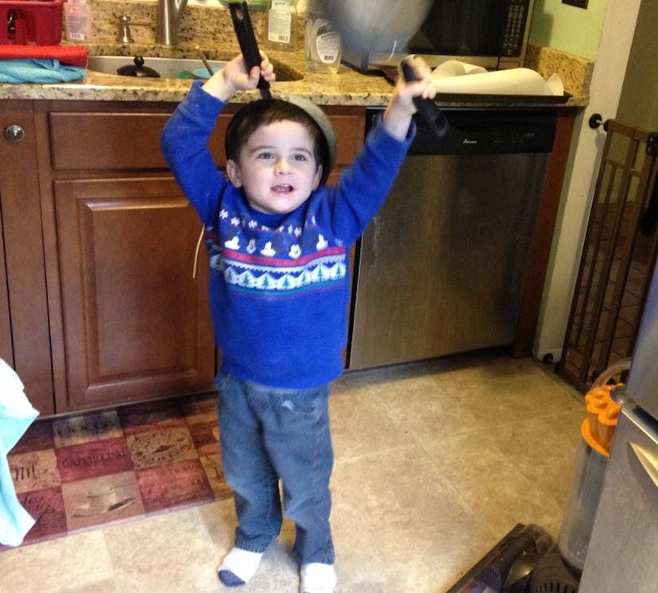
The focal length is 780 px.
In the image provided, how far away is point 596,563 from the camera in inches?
49.5

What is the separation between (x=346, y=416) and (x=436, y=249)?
52cm

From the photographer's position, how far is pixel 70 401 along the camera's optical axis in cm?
193

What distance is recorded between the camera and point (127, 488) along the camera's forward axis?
179 centimetres

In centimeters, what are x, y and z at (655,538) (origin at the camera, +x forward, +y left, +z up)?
(114, -47, -35)

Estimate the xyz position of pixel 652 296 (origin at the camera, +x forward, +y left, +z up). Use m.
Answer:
(1.10, -0.45, 0.00)

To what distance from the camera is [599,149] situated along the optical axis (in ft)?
7.17

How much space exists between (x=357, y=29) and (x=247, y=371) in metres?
0.58

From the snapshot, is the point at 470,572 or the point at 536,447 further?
the point at 536,447

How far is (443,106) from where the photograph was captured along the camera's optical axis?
76.9 inches

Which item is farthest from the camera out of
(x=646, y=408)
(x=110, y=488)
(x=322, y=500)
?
(x=110, y=488)

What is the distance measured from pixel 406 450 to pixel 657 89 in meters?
2.31

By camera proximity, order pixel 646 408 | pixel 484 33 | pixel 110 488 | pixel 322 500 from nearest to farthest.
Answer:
pixel 646 408, pixel 322 500, pixel 110 488, pixel 484 33

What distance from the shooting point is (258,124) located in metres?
1.21

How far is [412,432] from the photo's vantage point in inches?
80.8

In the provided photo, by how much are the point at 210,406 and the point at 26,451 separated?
1.55 ft

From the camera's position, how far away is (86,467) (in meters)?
1.85

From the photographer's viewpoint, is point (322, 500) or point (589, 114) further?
point (589, 114)

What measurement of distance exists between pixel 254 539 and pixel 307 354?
48 cm

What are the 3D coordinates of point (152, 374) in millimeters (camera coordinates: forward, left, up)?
(1985, 448, -198)

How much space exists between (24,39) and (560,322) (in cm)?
167

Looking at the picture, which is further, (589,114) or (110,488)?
(589,114)

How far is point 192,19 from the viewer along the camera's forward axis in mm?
2221
